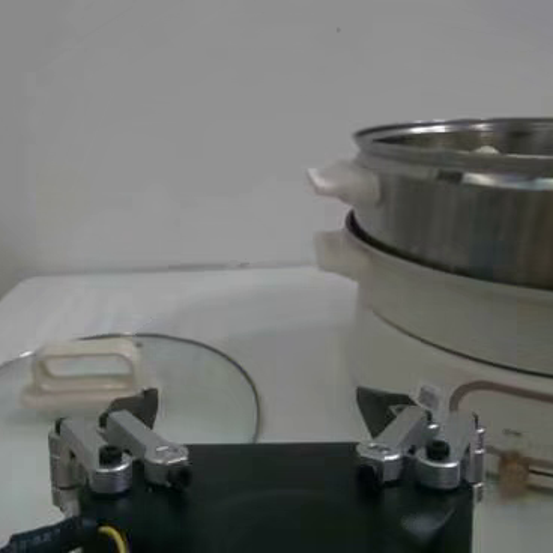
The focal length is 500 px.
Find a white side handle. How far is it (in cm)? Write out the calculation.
Position in the image: (343, 181)
Opposite edges: (310, 183), (379, 183)
Span in the image = 379 - 310 = 69 px
Physical span ≈ 4.9 cm
Distance = focal length · physical span / span in the image = 500 · 4.9 / 69 = 35.5 cm
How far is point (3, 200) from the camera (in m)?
0.714
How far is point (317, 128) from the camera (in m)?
0.683
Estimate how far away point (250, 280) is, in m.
0.703
